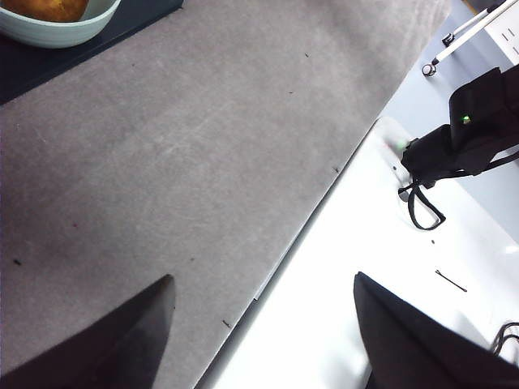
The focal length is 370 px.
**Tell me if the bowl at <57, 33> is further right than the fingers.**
no

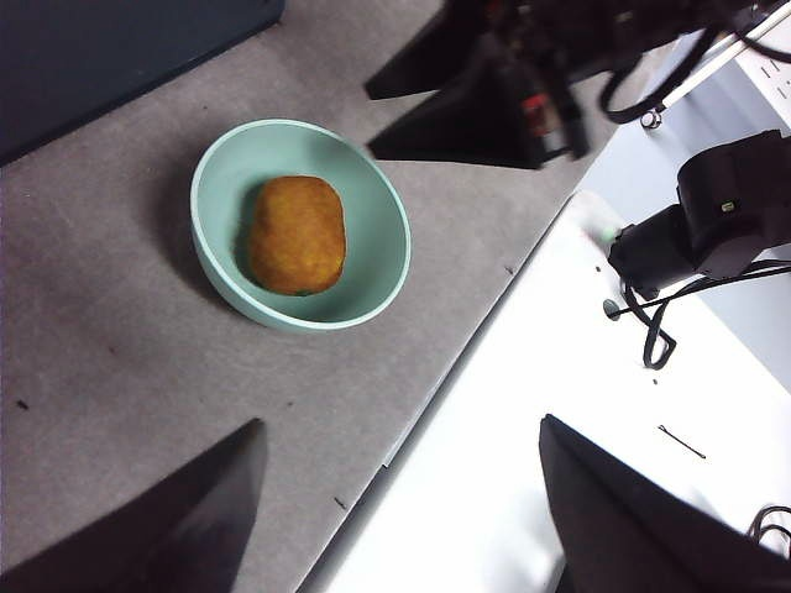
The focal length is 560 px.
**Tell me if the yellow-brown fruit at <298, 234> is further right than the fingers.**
no

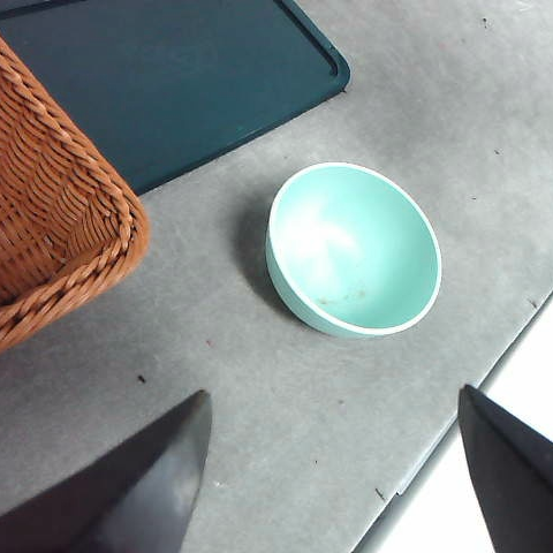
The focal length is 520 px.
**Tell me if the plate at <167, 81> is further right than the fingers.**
no

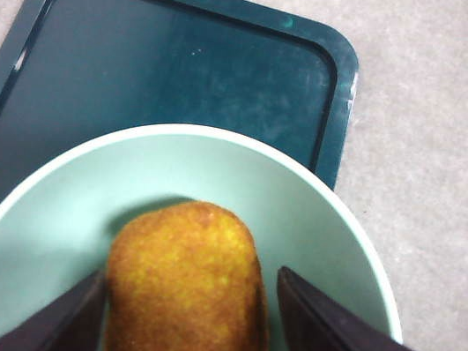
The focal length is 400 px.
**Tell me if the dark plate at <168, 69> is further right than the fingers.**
no

